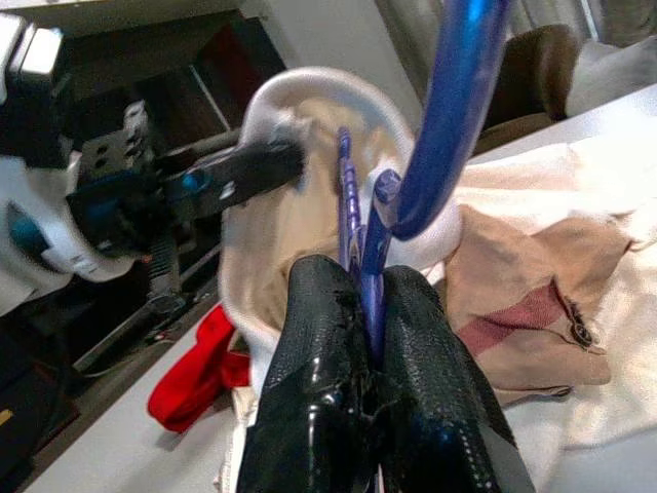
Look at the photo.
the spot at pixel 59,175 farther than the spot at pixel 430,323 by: 4.4 inches
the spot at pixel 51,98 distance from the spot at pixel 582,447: 9.8 inches
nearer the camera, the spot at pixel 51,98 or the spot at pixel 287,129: the spot at pixel 51,98
